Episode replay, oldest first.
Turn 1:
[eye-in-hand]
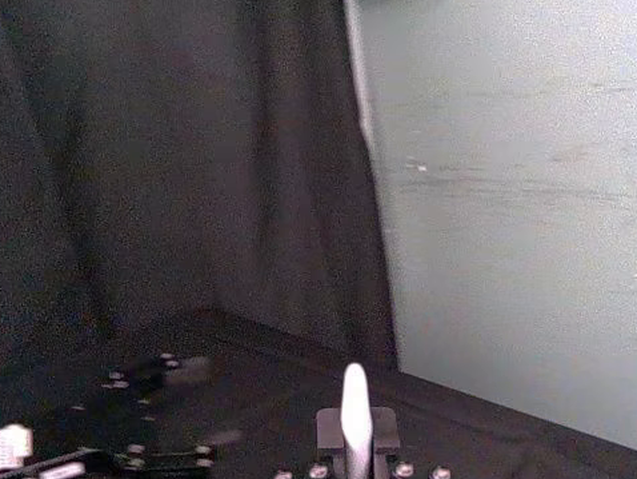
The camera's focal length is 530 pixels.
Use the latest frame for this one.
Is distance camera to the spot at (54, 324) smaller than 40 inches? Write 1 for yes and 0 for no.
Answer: 1
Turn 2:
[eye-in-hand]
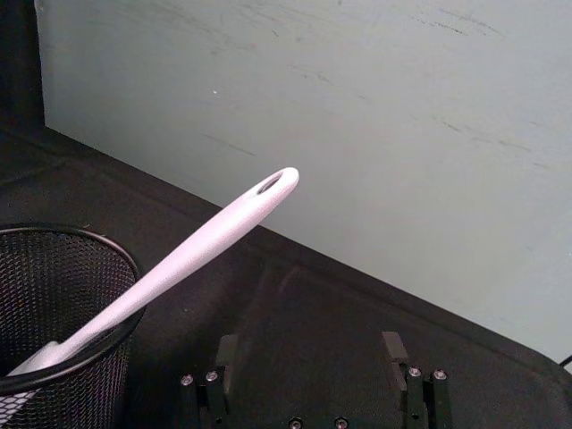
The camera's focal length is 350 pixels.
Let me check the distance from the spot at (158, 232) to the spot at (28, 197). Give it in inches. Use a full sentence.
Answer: The distance of the spot at (158, 232) from the spot at (28, 197) is about 5.0 inches.
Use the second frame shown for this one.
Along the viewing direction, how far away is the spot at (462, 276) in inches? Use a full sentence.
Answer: The distance from the camera to the spot at (462, 276) is 27.3 inches.
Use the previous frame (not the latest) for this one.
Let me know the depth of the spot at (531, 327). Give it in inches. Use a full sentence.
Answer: From the look of it, the spot at (531, 327) is 31.5 inches from the camera.
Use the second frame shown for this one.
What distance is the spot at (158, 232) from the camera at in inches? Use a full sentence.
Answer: The range from the camera to the spot at (158, 232) is 13.4 inches.
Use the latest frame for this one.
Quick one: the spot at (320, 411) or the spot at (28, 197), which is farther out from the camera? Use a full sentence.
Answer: Of the spot at (28, 197) and the spot at (320, 411), the one sitting further away is the spot at (28, 197).
